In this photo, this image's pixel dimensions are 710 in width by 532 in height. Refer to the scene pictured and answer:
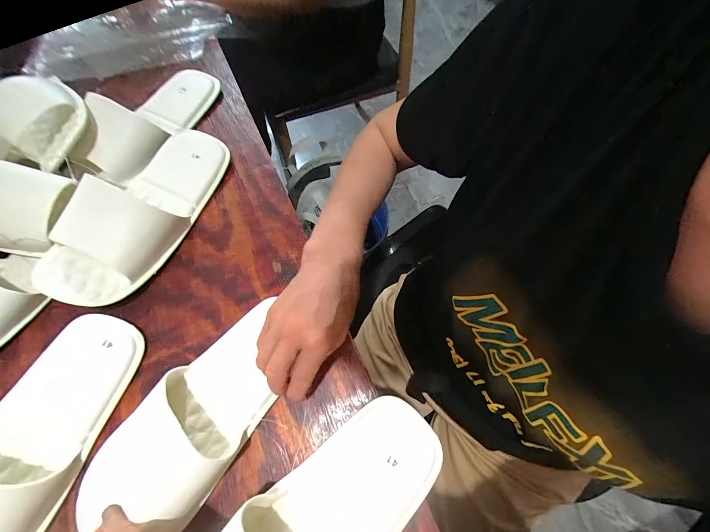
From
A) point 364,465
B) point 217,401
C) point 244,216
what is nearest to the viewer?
point 364,465

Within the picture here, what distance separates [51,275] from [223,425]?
9.82 inches

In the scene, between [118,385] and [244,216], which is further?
[244,216]

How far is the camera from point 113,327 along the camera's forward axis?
1.041 ft

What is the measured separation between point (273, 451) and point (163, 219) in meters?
0.272

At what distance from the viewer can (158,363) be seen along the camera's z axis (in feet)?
1.046

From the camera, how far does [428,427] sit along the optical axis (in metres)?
0.276

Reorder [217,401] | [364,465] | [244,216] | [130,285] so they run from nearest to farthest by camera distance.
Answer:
[364,465], [217,401], [130,285], [244,216]

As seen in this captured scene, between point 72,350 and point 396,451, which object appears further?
point 72,350

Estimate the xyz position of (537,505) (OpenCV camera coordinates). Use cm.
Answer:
(23.6, 31.0, 39.5)

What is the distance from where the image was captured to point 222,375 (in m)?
0.303

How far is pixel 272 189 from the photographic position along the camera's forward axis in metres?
0.403

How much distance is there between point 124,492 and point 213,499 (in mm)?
70

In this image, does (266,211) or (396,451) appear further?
(266,211)

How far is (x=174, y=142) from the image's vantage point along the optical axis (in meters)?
0.403

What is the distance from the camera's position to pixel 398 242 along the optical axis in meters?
0.640

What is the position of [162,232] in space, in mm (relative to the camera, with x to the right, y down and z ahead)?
(-218, -38, 345)

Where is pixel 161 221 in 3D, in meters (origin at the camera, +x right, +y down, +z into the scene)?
(-0.217, -0.050, 0.342)

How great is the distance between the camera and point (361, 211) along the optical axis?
1.024 ft

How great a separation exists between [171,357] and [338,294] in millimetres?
205

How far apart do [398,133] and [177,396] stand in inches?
13.74

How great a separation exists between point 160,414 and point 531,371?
30.4 cm

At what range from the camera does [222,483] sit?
0.277 meters
